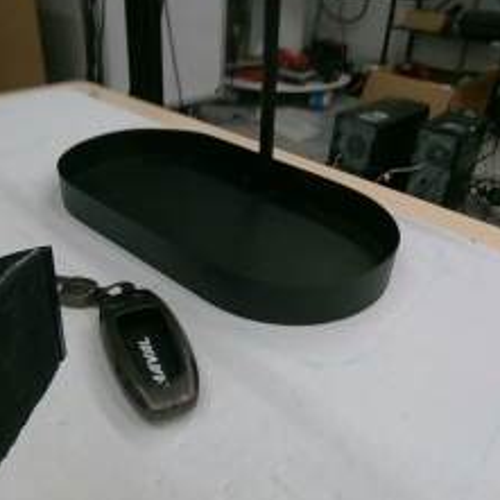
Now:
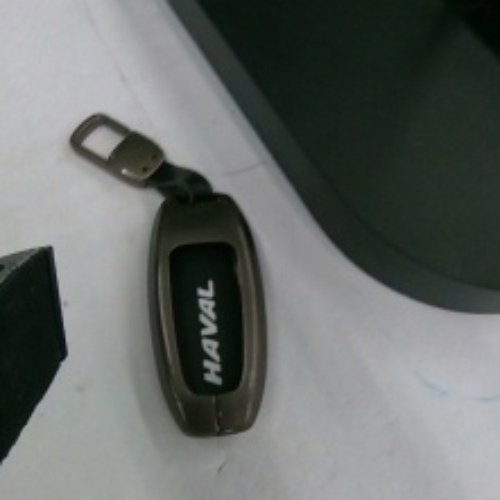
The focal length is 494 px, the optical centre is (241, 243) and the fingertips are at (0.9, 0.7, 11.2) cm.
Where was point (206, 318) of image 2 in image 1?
[148, 355]
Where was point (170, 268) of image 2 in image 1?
[117, 327]
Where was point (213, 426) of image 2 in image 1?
[169, 400]
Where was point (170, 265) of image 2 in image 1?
[117, 325]
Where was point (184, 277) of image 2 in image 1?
[127, 334]
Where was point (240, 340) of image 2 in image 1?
[176, 352]
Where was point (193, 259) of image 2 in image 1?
[131, 326]
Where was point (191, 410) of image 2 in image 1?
[151, 392]
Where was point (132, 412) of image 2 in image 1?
[106, 427]
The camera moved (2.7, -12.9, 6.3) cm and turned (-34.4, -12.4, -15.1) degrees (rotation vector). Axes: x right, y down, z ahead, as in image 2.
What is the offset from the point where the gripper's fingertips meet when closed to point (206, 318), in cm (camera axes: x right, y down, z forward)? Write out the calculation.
Same point in image 1: (148, 355)
Lens distortion: small
With the camera's turn undone = (148, 355) rotated by (34.4, 12.4, 15.1) degrees = (270, 35)
Disparity in y = 35 - 318 = -283 px
Pixels from centre = 35 - 243 = -208 px
Depth = (focal length * move down - pixels from centre * move ahead) / disparity = (494 * (-12.9) - (-208) * 6.3) / (-283) = (-6372.6 - (-1310.4)) / (-283) = -5062.2 / (-283) = 17.9 cm
Right of the camera = (x - centre x) * depth / focal length = (206 - 241) * 17.9 / 494 = -1.3 cm
Down from the camera = (y - centre y) * depth / focal length = (318 - 243) * 17.9 / 494 = 2.7 cm
From the fingertips = (right, down, depth) - fingertips = (-1.3, 2.7, 17.9) - (0.9, 0.7, 11.2) = (-2.2, 2.0, 6.7) cm
Between the fingers? no
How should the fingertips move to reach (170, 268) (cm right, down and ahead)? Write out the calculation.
Same point in image 1: (117, 327)
Lens distortion: small
With the camera's turn undone = (117, 327) rotated by (34.4, 12.4, 15.1) degrees = (245, -5)
Disparity in y = -5 - 268 = -273 px
Pixels from centre = -5 - 243 = -248 px
Depth = (focal length * move down - pixels from centre * move ahead) / disparity = (494 * (-12.9) - (-248) * 6.3) / (-273) = (-6372.6 - (-1562.4)) / (-273) = -4810.2 / (-273) = 17.6 cm
Right of the camera = (x - centre x) * depth / focal length = (170 - 241) * 17.6 / 494 = -2.5 cm
Down from the camera = (y - centre y) * depth / focal length = (268 - 243) * 17.6 / 494 = 0.9 cm
From the fingertips = (right, down, depth) - fingertips = (-2.5, 0.9, 17.6) - (0.9, 0.7, 11.2) = (-3.4, 0.2, 6.4) cm
Between the fingers? no
